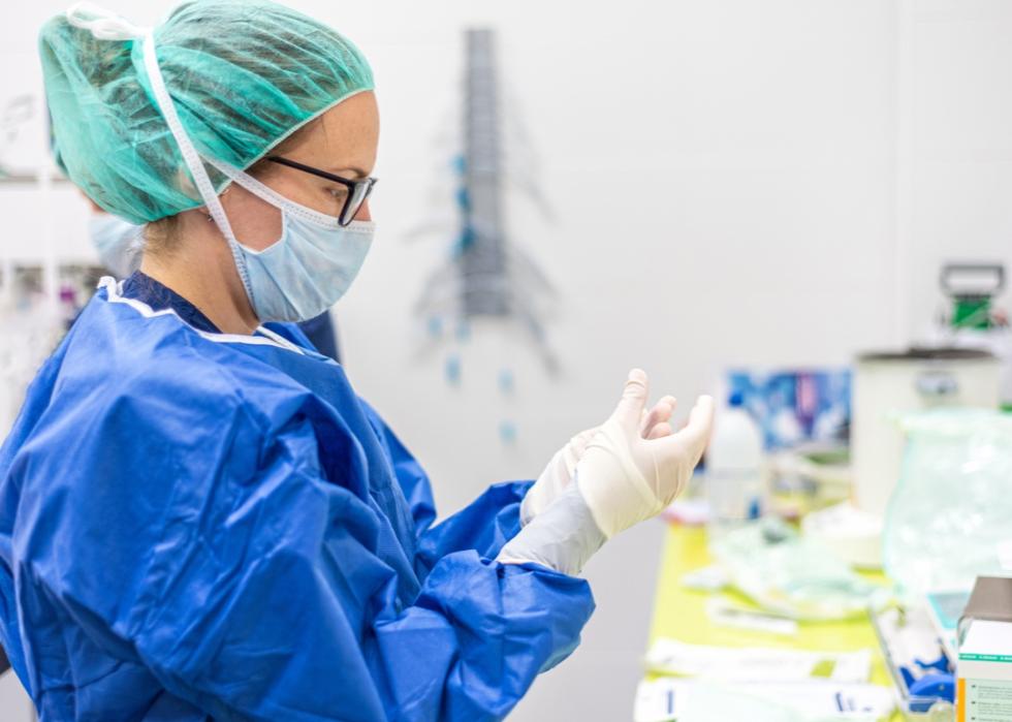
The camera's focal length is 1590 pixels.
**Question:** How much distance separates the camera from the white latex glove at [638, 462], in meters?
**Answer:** 1.371 meters

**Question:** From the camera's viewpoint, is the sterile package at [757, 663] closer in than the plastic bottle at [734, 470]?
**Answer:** yes

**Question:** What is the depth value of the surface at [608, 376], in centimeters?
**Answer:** 291.7 centimeters

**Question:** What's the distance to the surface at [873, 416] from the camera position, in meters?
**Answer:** 2.136 meters

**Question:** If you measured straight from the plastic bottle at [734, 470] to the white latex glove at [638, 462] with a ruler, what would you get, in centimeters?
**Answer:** 89.1 centimeters

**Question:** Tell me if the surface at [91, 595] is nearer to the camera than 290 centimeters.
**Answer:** yes

